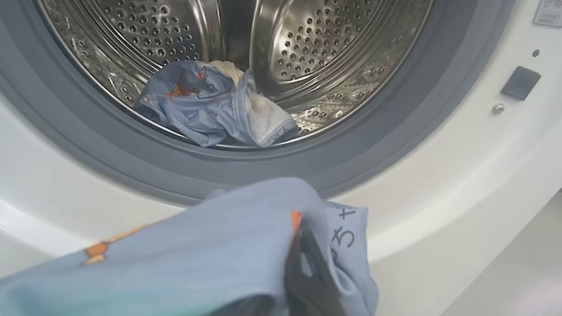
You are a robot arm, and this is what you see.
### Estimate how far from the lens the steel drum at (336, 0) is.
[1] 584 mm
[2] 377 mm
[1] 584 mm

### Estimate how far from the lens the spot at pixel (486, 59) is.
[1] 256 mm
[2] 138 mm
[1] 256 mm

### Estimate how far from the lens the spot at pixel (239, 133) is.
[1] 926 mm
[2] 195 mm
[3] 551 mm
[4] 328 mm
[4] 328 mm

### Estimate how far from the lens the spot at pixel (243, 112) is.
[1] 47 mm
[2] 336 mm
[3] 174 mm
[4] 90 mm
[2] 336 mm

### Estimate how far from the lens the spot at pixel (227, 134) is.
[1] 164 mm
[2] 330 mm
[2] 330 mm

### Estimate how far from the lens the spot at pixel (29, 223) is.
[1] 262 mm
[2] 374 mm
[1] 262 mm

